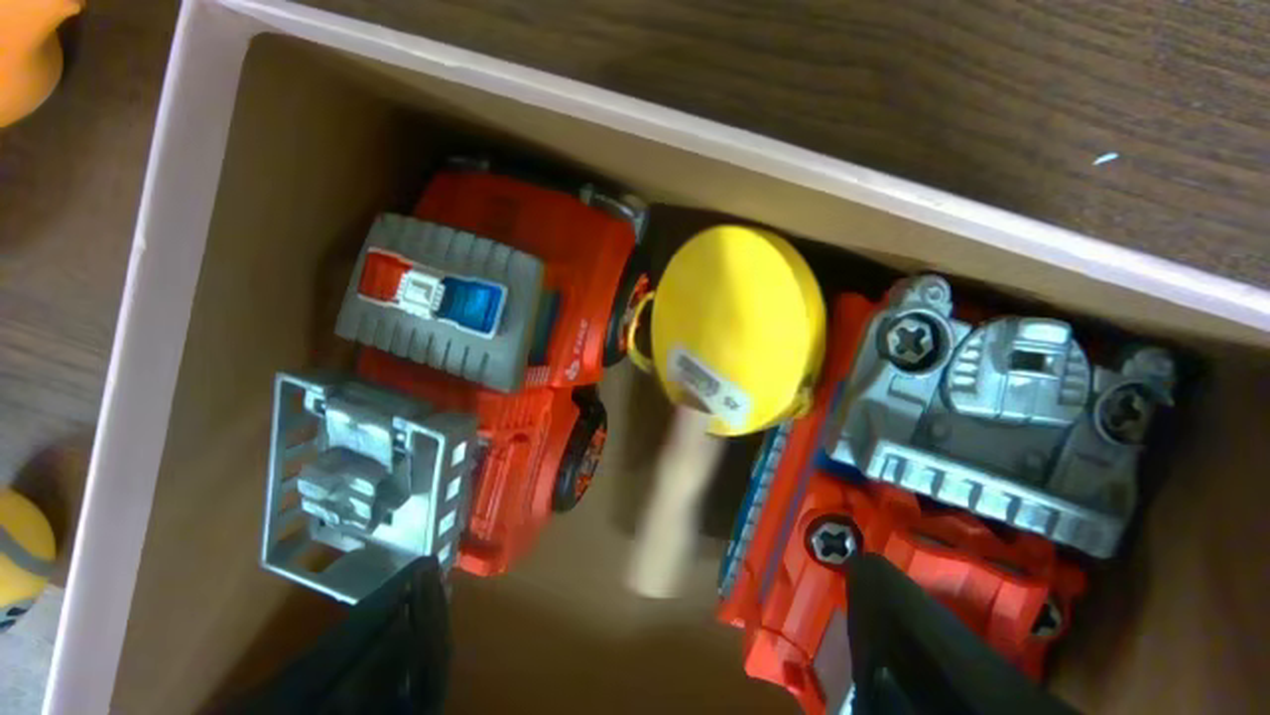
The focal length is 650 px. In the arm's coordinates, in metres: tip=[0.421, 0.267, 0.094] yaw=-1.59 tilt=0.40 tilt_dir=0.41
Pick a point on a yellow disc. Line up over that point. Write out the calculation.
Yellow disc: pixel (739, 306)
Going straight down, the gripper lands at: (687, 450)
Error right in the picture ≈ 0.015 m
Error up in the picture ≈ 0.042 m
Picture right, in the arm's axes = (cos(yaw), sin(yaw)) = (cos(-1.59), sin(-1.59)) = (-0.019, -1.000)
Picture up, in the arm's axes = (-sin(yaw), cos(yaw)) = (1.000, -0.019)
Move = error right * picture right + error up * picture up = 0.015 * (-0.019, -1.000) + 0.042 * (1.000, -0.019) = (0.042, -0.016) m
Goal = tip + move = (0.421, 0.267) + (0.042, -0.016) = (0.463, 0.251) m
Length of the move = sqrt(0.042^2 + (-0.016)^2) = 0.045 m
Lined up before moving (within 0.02 m)? 0.045 >= 0.02, so no
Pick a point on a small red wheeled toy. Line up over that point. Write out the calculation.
Small red wheeled toy: pixel (501, 279)
Going straight down, the gripper lands at: (687, 450)
Error right in the picture ≈ -0.032 m
Error up in the picture ≈ 0.047 m
Picture right, in the arm's axes = (cos(yaw), sin(yaw)) = (cos(-1.59), sin(-1.59)) = (-0.019, -1.000)
Picture up, in the arm's axes = (-sin(yaw), cos(yaw)) = (1.000, -0.019)
Move = error right * picture right + error up * picture up = -0.032 * (-0.019, -1.000) + 0.047 * (1.000, -0.019) = (0.048, 0.031) m
Goal = tip + move = (0.421, 0.267) + (0.048, 0.031) = (0.469, 0.298) m
Length of the move = sqrt(0.048^2 + 0.031^2) = 0.057 m
Lined up before moving (within 0.02 m)? 0.057 >= 0.02, so no
